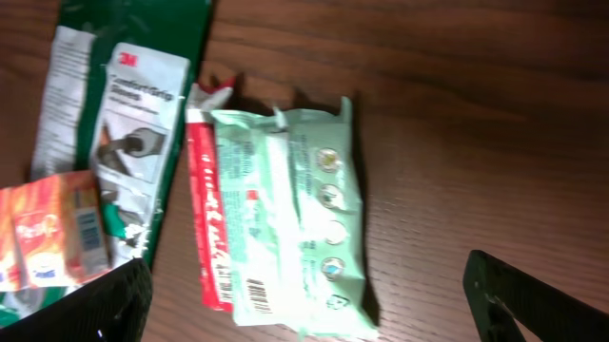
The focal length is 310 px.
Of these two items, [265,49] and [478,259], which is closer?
[478,259]

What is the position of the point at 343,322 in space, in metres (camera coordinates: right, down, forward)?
(0.022, 0.080, 0.161)

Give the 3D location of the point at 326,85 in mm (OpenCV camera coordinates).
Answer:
(14, -48, 174)

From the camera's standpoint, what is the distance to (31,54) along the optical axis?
25.6 cm

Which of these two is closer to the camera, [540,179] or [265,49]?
[540,179]

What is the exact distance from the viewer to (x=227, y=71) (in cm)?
19.5

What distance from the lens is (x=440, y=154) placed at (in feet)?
0.513

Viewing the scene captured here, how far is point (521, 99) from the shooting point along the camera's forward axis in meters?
0.144

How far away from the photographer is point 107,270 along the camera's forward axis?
0.703 feet

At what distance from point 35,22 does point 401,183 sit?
314mm

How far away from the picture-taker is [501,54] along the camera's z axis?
145mm

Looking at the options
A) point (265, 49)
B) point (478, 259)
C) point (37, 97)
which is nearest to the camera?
point (478, 259)

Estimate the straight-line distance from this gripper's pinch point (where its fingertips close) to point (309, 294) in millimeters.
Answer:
73

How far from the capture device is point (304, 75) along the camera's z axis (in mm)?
178

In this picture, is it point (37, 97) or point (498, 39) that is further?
point (37, 97)

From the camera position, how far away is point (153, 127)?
0.675 feet

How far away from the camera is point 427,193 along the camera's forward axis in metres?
0.159

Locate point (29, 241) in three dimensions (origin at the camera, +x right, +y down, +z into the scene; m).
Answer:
(-0.178, 0.047, 0.200)

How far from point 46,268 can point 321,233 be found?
185 mm

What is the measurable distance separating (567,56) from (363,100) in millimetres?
92

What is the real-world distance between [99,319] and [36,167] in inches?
9.72

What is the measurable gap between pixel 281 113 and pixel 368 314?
0.399 feet

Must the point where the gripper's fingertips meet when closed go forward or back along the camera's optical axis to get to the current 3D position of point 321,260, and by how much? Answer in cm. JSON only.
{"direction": "forward", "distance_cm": 6.3}

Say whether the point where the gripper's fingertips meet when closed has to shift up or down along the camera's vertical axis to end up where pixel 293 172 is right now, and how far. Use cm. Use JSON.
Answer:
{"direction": "up", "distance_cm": 3.3}

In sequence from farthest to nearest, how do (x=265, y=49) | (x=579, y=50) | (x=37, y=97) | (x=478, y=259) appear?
(x=37, y=97)
(x=265, y=49)
(x=579, y=50)
(x=478, y=259)

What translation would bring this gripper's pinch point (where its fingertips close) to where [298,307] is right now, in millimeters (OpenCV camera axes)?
(-2, 39, 70)
